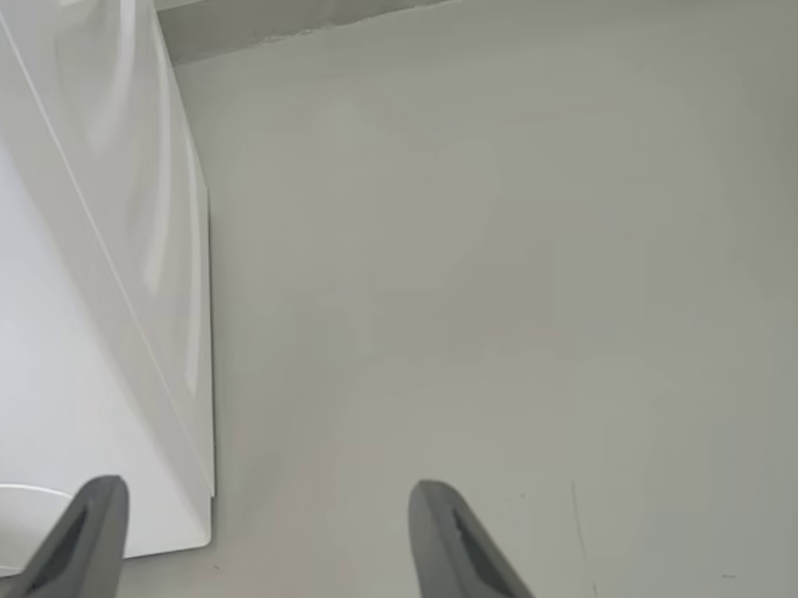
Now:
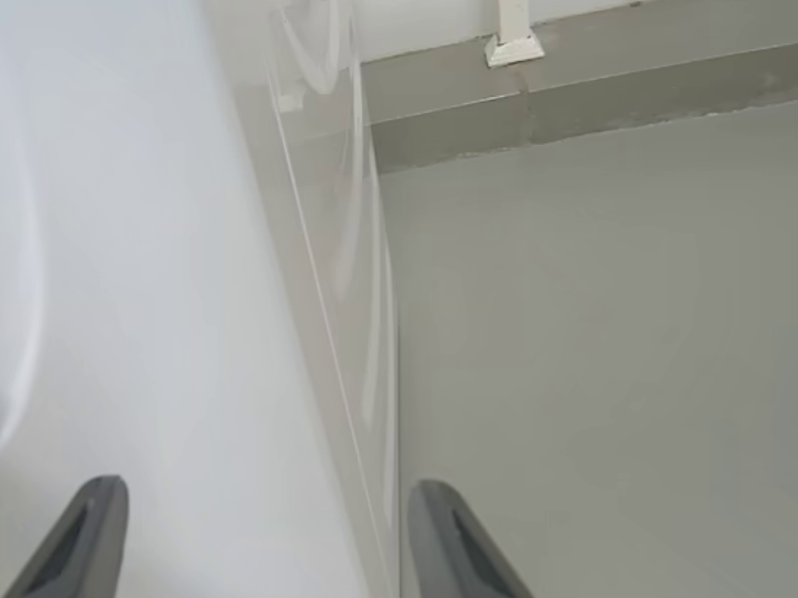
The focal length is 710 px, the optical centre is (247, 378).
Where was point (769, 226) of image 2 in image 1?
[543, 93]
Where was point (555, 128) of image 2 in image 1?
[355, 8]
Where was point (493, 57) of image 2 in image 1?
out of view
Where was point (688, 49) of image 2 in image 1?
out of view
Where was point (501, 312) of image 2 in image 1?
[305, 189]
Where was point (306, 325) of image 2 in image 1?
[31, 168]
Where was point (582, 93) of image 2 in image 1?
out of view
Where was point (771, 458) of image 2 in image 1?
[535, 300]
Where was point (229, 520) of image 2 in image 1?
[3, 388]
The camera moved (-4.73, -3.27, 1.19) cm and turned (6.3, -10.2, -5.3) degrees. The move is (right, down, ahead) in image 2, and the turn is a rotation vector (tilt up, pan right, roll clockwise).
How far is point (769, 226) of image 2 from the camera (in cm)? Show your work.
In image 1: (543, 93)
Lens distortion: too large to triangulate
Estimated depth ≈ 64.5 cm
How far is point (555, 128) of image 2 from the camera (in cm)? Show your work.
In image 1: (355, 8)
Lens distortion: small
With the camera's turn undone = (355, 8) rotated by (-6.3, 10.2, 5.3) degrees = (511, 105)
Shift in x = 511 - 555 = -44 px
Pixels from centre = 511 - 247 = 264 px
Depth = (focal length × move right - pixels from centre × move ahead) / shift = (710 × (-4.73) - 264 × 1.19) / (-44) = (-3358.3 - 314.16) / (-44) = -3672.46 / (-44) = 83.5 cm
